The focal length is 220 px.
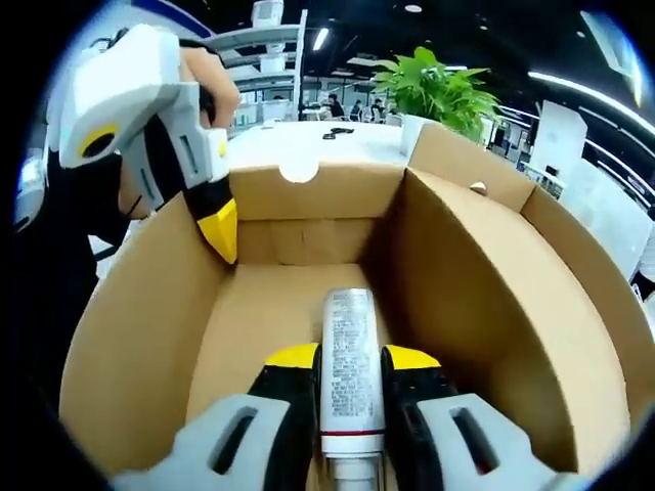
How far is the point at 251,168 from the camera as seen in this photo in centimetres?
13.5

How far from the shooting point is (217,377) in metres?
0.107

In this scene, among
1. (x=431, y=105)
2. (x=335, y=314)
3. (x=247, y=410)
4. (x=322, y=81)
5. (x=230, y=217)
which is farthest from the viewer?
(x=322, y=81)

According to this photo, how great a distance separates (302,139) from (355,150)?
0.259m

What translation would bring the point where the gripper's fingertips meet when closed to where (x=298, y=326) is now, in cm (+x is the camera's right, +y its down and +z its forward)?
(-4.4, 0.1, 2.1)

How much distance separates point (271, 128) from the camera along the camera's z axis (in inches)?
40.74

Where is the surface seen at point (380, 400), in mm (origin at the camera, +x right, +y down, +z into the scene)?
(17, 67, 78)

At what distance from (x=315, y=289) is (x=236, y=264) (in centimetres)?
8.2

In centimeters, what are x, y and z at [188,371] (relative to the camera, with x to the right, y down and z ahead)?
(-10.4, 8.3, 10.0)

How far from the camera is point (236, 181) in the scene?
13.7 centimetres

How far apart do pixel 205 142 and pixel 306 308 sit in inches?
5.39

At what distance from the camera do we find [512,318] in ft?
0.197

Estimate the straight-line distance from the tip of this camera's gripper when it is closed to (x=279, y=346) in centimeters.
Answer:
5.6

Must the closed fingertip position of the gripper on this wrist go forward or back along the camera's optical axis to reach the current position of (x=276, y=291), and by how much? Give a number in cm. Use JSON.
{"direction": "forward", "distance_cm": 4.4}

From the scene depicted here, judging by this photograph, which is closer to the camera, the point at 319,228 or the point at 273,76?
the point at 319,228

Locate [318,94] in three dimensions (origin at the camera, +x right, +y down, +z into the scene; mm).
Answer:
(-520, -3367, 3798)

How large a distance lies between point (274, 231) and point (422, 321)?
129 millimetres

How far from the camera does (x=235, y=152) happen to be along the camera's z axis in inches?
21.90

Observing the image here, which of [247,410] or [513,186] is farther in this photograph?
[513,186]

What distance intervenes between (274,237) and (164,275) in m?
0.095

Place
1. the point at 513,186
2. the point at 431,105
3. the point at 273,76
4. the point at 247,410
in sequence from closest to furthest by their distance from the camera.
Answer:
1. the point at 247,410
2. the point at 513,186
3. the point at 431,105
4. the point at 273,76

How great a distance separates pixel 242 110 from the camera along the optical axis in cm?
174.1

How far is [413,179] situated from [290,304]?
13.2 centimetres

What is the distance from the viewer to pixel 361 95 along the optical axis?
155.80 inches

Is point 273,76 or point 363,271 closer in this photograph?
point 363,271

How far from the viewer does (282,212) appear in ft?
0.513

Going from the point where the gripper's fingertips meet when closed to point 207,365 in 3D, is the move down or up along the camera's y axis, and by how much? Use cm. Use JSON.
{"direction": "down", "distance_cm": 2.6}
